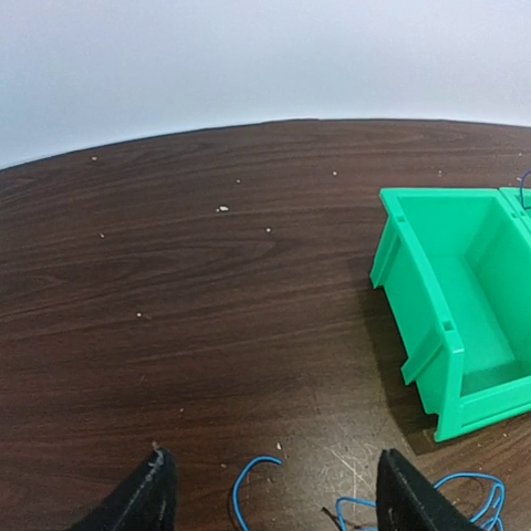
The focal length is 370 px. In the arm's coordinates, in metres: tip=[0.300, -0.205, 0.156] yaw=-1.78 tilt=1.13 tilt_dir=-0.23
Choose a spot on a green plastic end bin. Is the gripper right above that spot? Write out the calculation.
Green plastic end bin: pixel (490, 323)
Going straight down, the gripper lands at: (268, 511)
Gap right in the image ~ 0.193 m
Gap up in the image ~ 0.136 m
Image right, in the arm's axes = (cos(yaw), sin(yaw)) = (cos(-1.78), sin(-1.78)) = (-0.208, -0.978)
Image up, in the arm's axes = (-sin(yaw), cos(yaw)) = (0.978, -0.208)
Move = gap right * image right + gap up * image up = 0.193 * (-0.208, -0.978) + 0.136 * (0.978, -0.208) = (0.093, -0.217) m
Target = tip + move = (0.300, -0.205) + (0.093, -0.217) = (0.393, -0.422) m
Distance to move = sqrt(0.093**2 + (-0.217)**2) = 0.236 m
Lined up (within 0.02 m)? 0.236 >= 0.02, so no
